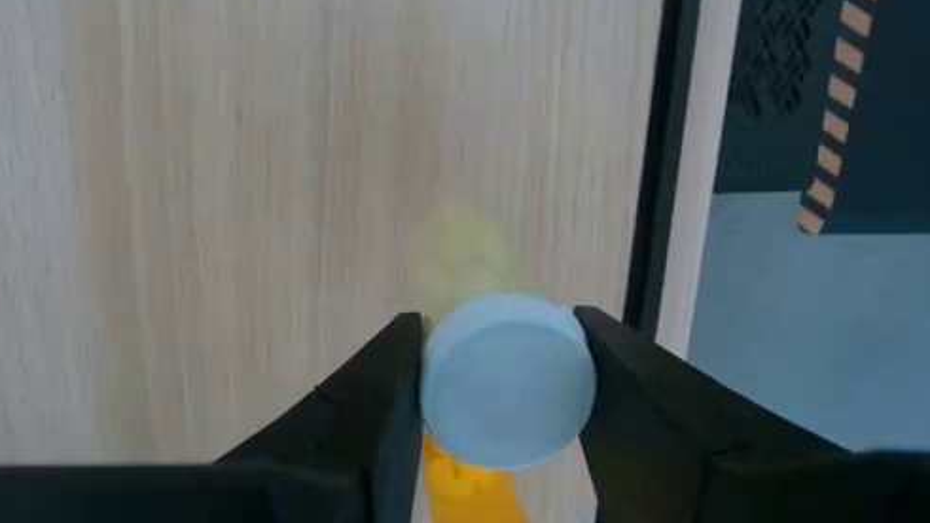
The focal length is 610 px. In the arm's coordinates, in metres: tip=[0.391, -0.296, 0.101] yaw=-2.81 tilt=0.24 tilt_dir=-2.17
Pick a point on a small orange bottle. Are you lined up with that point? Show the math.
Small orange bottle: pixel (504, 385)
Spot straight below the gripper: (489, 335)
Error right in the picture ≈ -0.005 m, after correcting for the viewing angle (in raw pixels, the point is right of the landing spot)
Error up in the picture ≈ 0.003 m
Picture right, in the arm's axes = (cos(yaw), sin(yaw)) = (cos(-2.81), sin(-2.81)) = (-0.946, -0.326)
Picture up, in the arm's axes = (-sin(yaw), cos(yaw)) = (0.326, -0.946)
Move = error right × picture right + error up × picture up = -0.005 × (-0.946, -0.326) + 0.003 × (0.326, -0.946) = (0.006, -0.001) m
Goal = tip + move = (0.391, -0.296) + (0.006, -0.001) = (0.397, -0.297) m
Length of the move = √(0.006² + (-0.001)²) = 0.006 m
Lined up (within 0.02 m)? 0.006 < 0.02, so yes
